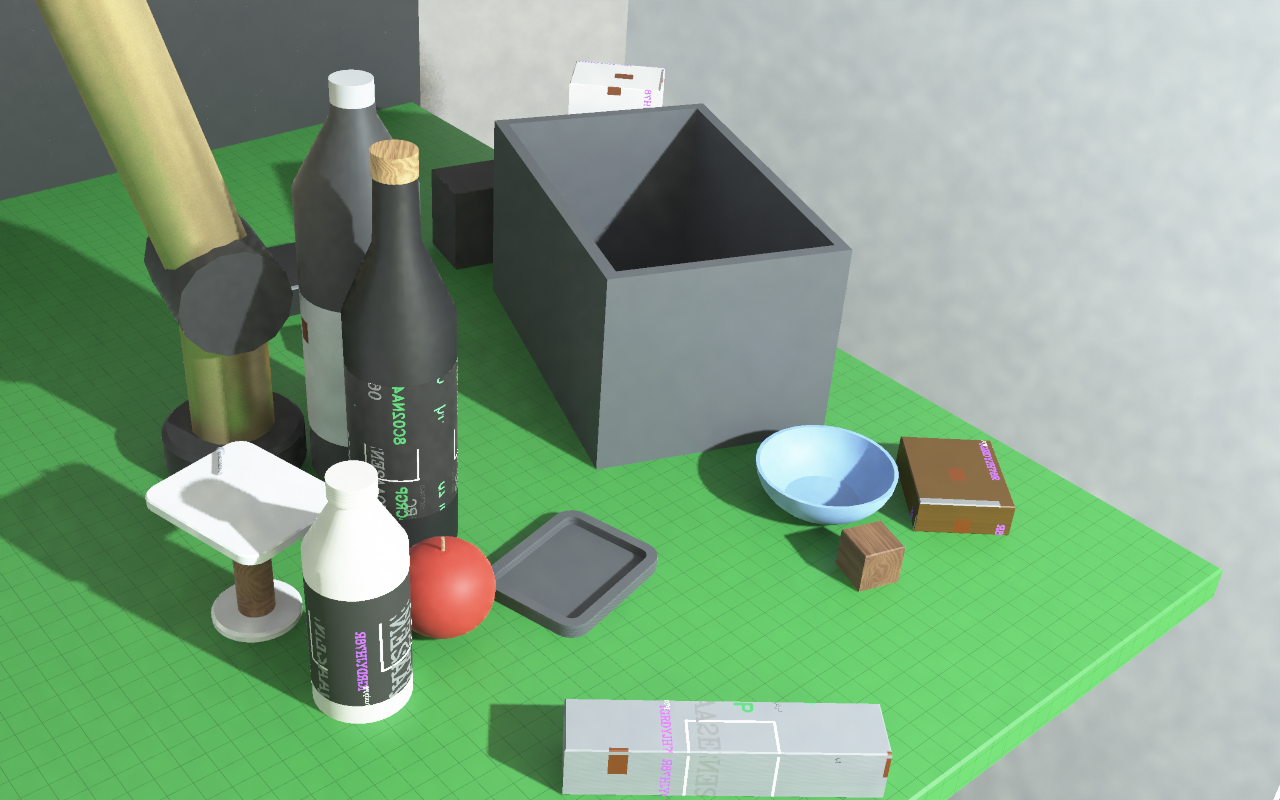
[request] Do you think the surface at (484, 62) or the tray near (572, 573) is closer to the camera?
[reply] tray near (572, 573)
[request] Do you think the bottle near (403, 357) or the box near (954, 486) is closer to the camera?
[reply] bottle
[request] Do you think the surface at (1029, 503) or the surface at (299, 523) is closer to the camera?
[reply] surface at (299, 523)
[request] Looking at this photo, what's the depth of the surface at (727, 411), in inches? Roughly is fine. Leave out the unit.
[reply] 46
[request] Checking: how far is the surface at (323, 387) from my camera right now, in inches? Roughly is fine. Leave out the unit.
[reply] 42
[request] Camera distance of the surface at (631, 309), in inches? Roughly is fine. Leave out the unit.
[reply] 42
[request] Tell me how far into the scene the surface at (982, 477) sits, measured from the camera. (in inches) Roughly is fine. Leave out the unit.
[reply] 44
